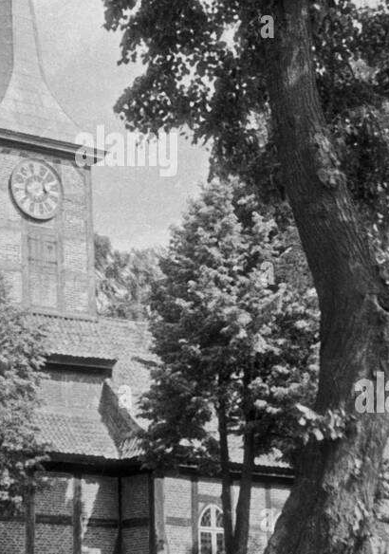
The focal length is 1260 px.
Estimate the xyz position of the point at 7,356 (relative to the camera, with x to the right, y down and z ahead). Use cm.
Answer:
(-435, 184, 2927)

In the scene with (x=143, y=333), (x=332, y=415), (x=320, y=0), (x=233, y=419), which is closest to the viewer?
(x=332, y=415)

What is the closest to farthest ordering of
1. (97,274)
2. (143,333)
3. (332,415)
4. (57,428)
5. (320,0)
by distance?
(332,415), (320,0), (57,428), (143,333), (97,274)

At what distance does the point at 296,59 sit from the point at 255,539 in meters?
24.4

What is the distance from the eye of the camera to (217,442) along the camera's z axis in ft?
95.2

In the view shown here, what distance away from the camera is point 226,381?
27.6 metres

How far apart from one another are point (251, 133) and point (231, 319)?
48.1 ft

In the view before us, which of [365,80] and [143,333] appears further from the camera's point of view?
[143,333]

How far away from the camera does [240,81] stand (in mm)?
12101

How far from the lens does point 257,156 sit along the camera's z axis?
40.4 feet

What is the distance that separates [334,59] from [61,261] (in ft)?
105

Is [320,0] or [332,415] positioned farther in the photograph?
[320,0]

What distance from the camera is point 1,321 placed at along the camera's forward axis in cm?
3043

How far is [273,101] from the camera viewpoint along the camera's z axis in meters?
9.43

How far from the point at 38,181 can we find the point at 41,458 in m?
16.6

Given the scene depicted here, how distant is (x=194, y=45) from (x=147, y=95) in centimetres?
71

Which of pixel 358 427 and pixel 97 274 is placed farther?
pixel 97 274

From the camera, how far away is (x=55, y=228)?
43.6m

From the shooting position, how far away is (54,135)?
44037 millimetres

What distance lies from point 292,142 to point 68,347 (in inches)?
1132

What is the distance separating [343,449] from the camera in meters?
8.46

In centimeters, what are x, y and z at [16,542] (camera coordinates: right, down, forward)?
(-435, 646, 3106)

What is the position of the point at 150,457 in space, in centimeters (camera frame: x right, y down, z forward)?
(-102, 414, 2927)
